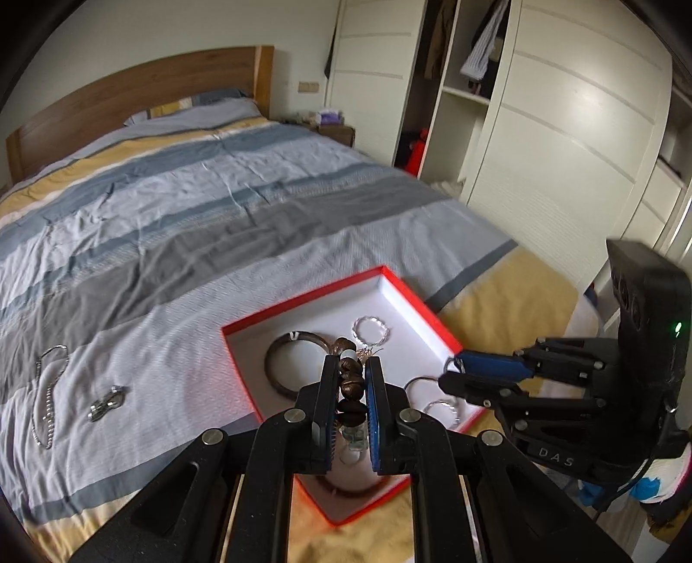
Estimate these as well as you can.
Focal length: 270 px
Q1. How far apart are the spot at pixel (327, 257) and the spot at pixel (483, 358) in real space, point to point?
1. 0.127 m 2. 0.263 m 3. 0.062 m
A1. 2.

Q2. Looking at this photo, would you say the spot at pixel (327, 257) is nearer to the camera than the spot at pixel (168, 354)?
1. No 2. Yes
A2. 1.

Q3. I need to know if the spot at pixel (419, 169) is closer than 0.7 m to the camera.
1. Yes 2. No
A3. 2.

